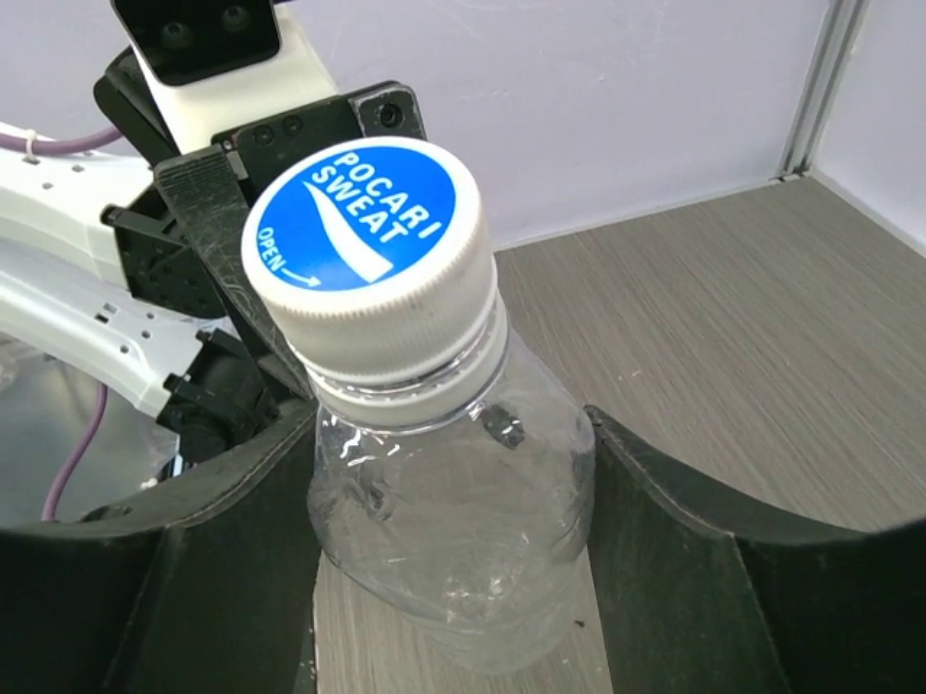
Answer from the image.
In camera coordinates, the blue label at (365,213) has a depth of three inches.
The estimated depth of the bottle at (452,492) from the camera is four inches.
